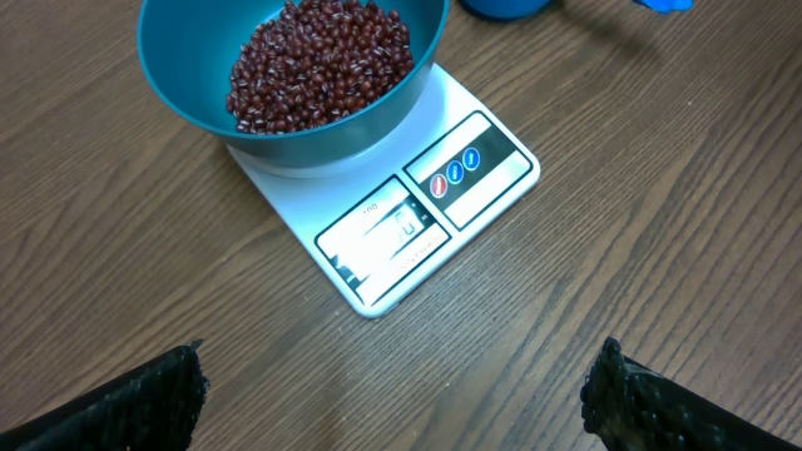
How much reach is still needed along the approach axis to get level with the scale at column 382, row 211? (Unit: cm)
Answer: 16.5 cm along the approach axis.
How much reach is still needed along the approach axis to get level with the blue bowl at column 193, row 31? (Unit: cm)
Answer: 20.5 cm along the approach axis.
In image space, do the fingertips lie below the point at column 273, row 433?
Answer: No.
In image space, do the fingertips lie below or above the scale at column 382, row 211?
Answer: In the 2D image, the fingertips are below the scale at column 382, row 211.
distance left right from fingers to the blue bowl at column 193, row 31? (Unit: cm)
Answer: From here, 12.9 cm left.
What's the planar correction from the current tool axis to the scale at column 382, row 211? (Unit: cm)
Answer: Go 1.2 cm left and 3.2 cm down.
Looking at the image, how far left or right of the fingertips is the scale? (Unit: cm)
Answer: 1.2 cm left, roughly.
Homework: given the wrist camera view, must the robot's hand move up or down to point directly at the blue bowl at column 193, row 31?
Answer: Should be up.
